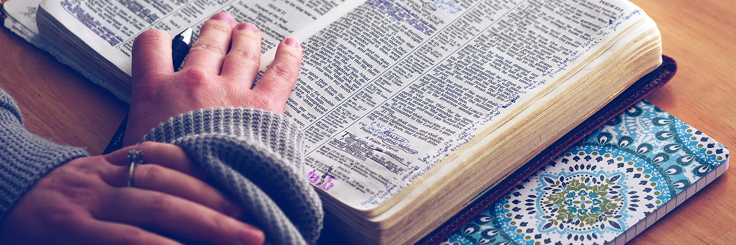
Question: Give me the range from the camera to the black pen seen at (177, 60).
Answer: 42.4 centimetres

